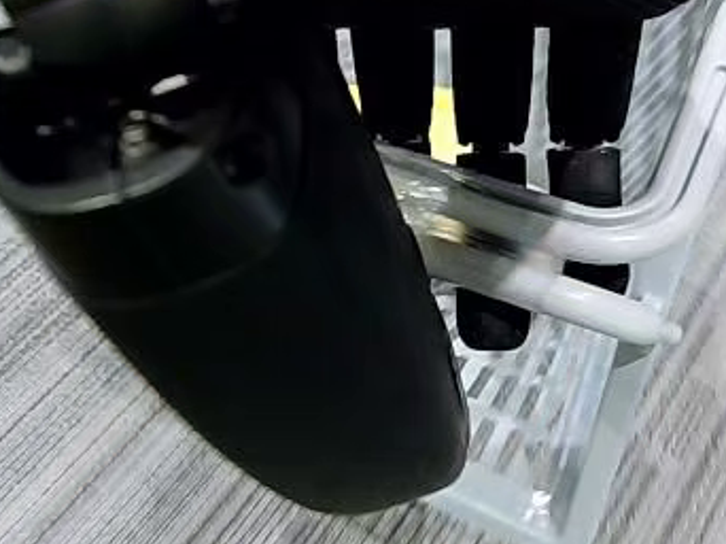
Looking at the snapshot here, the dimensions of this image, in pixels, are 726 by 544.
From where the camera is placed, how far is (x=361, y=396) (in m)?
0.073

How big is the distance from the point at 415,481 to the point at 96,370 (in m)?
0.617

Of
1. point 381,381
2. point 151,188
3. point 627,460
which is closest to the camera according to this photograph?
point 151,188

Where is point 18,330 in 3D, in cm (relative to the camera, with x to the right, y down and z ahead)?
(-32.2, 5.3, 66.3)

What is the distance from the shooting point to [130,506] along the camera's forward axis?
0.605 m

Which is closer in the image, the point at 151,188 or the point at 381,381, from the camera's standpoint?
the point at 151,188

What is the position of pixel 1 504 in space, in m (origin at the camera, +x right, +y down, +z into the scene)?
(-0.305, 0.197, 0.609)

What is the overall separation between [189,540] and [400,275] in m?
0.589

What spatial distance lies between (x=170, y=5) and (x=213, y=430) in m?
0.043

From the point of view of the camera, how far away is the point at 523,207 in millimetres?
118

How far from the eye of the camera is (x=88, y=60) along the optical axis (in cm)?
5.7

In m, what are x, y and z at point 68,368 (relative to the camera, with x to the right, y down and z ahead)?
(-0.269, 0.088, 0.648)

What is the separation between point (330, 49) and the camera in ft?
0.203

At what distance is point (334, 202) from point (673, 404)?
0.645m

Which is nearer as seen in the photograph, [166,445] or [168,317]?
[168,317]

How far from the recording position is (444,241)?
0.122 meters

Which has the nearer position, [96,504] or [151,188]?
[151,188]

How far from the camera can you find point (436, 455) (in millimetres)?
86

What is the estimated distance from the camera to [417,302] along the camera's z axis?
7.4cm

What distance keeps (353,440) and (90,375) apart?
625 millimetres

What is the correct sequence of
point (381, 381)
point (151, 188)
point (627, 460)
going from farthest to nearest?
point (627, 460), point (381, 381), point (151, 188)

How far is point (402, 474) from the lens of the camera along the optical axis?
8.5 cm
